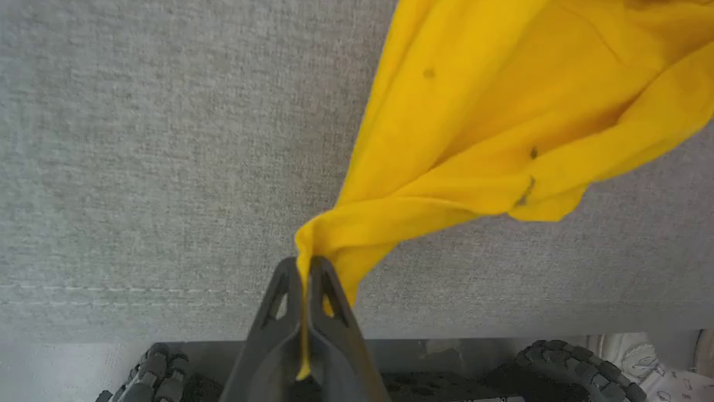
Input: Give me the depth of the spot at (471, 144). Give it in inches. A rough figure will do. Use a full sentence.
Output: The estimated depth of the spot at (471, 144) from the camera is 5 inches.
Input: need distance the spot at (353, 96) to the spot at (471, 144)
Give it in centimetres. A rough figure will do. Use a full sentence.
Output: In the real scene, the spot at (353, 96) and the spot at (471, 144) are separated by 4 centimetres, point to point.
